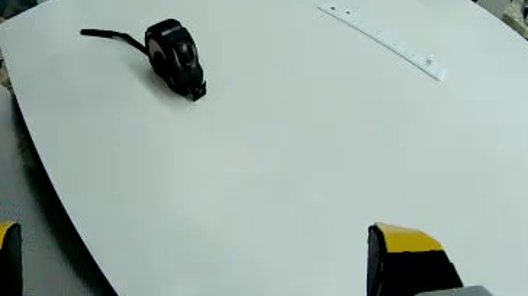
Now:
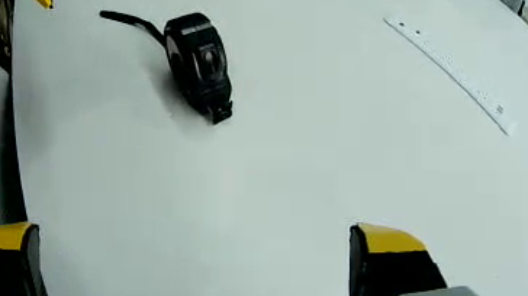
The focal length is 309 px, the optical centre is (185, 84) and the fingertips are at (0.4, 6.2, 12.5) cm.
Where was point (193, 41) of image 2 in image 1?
[171, 39]
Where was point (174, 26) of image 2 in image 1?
[154, 31]
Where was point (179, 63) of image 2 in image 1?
[161, 58]
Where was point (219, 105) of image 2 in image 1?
[196, 85]
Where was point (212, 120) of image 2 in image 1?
[192, 98]
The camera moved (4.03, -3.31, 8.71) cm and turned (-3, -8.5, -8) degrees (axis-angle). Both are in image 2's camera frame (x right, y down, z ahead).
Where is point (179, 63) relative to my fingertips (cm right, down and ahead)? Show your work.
Match in image 1: (161, 58)
Lens distortion: small
With the camera's turn undone = (161, 58) rotated by (3, 8.5, 8) degrees = (212, 42)
Disparity in x = 212 − 179 = 33 px
Pixels from centre = 212 − 185 = 27 px
Depth = (focal length × move right − pixels from centre × move ahead) ÷ disparity = (309 × 4.03 − 27 × 8.71) ÷ 33 = (1245.27 − 235.17) ÷ 33 = 1010.1 ÷ 33 = 30.6 cm
Right of the camera = (x − centre x) × depth ÷ focal length = (179 − 185) × 30.6 ÷ 309 = -0.6 cm
Down from the camera = (y − centre y) × depth ÷ focal length = (63 − 84) × 30.6 ÷ 309 = -2.1 cm
Offset = (right, down, depth) − fingertips = (-0.6, -2.1, 30.6) − (0.4, 6.2, 12.5) = (-1.0, -8.3, 18.1) cm
If I closed now, would that point be between the fingertips? no
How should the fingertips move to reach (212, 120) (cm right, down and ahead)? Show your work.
Match in image 1: (192, 98)
Lens distortion: small
With the camera's turn undone = (192, 98) rotated by (3, 8.5, 8) degrees = (237, 86)
Disparity in y = 86 − 120 = -34 px
Pixels from centre = 86 − 84 = 2 px
Depth = (focal length × move down − pixels from centre × move ahead) ÷ disparity = (309 × (-3.31) − 2 × 8.71) ÷ (-34) = (-1022.79 − 17.42) ÷ (-34) = -1040.21 ÷ (-34) = 30.6 cm
Right of the camera = (x − centre x) × depth ÷ focal length = (212 − 185) × 30.6 ÷ 309 = 2.7 cm
Down from the camera = (y − centre y) × depth ÷ focal length = (120 − 84) × 30.6 ÷ 309 = 3.6 cm
Offset = (right, down, depth) − fingertips = (2.7, 3.6, 30.6) − (0.4, 6.2, 12.5) = (2.3, -2.6, 18.1) cm
If I closed now, would that point be between the fingertips? no
